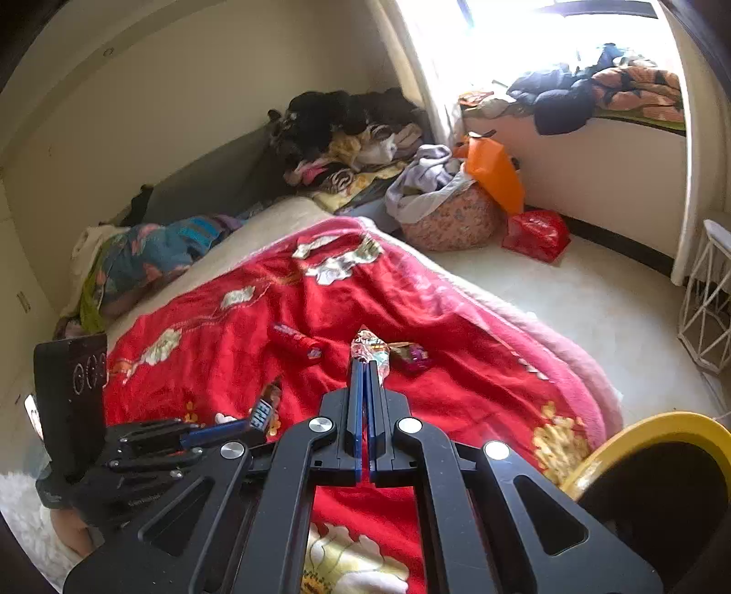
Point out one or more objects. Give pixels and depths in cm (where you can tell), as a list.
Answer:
- floral basket (452, 220): 131.8 cm
- white wire stool (708, 302)
- red bag (537, 236): 113.5 cm
- orange bag (494, 178): 118.9 cm
- red snack wrapper (371, 346)

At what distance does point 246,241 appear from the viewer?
1.20 m

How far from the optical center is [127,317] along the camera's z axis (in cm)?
109.7

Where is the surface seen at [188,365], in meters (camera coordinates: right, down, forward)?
(-0.323, 0.122, 0.433)

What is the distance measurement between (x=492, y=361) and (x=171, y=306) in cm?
83.2

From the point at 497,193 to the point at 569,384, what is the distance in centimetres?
128.6

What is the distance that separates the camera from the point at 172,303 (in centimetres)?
71.5

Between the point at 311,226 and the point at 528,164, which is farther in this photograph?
the point at 528,164

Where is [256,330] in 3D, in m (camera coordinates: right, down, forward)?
(-0.179, 0.051, 0.446)

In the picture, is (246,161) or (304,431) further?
(246,161)

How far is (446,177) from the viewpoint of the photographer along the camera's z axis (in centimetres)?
129.1

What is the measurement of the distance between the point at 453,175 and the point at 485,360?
51.38 inches

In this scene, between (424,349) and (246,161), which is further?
(246,161)

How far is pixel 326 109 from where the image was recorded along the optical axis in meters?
1.44

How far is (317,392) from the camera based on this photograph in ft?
0.99

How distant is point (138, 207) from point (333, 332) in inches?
91.05

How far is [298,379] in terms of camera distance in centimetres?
32.7

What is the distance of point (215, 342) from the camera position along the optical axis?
447 millimetres
